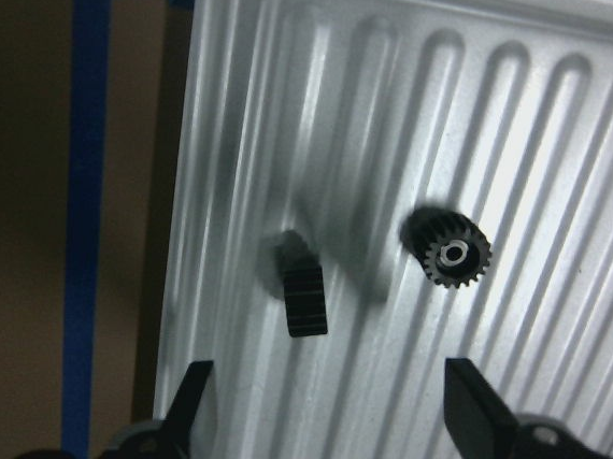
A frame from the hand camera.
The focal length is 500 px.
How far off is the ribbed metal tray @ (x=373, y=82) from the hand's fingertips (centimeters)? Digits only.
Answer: 9.4
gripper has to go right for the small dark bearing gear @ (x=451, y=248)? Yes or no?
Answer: Yes.
